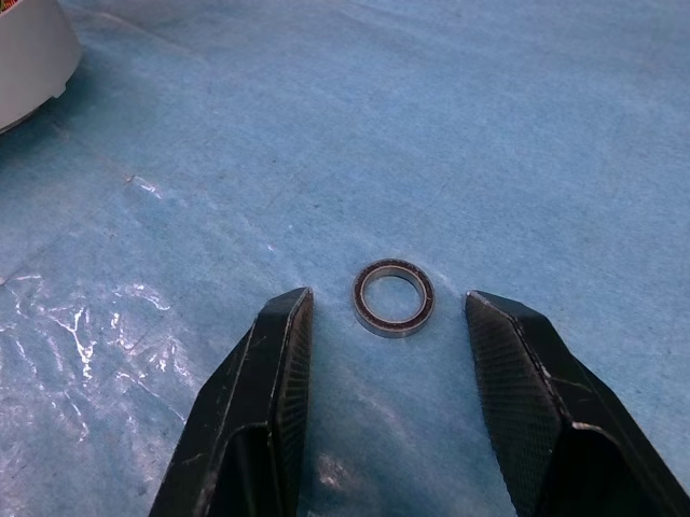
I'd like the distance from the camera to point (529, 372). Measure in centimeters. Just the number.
7.0
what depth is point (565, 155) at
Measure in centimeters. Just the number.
14.0
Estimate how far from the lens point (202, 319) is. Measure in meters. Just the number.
0.109
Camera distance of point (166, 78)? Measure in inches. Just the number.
6.4
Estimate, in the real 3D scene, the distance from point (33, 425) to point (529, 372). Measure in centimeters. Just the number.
10.5
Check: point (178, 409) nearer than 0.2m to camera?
yes
